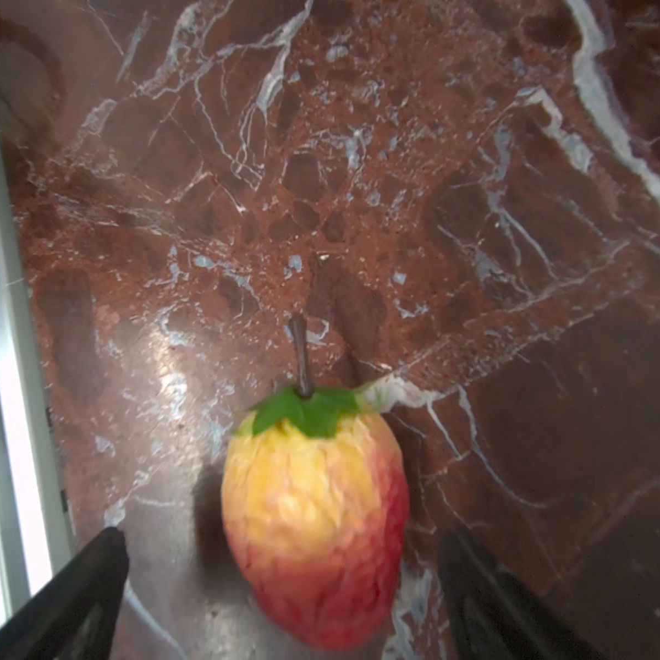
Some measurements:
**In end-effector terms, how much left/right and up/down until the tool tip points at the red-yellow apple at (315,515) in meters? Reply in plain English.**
Needs 0.009 metres to the right and 0.019 metres up to point at the red-yellow apple.

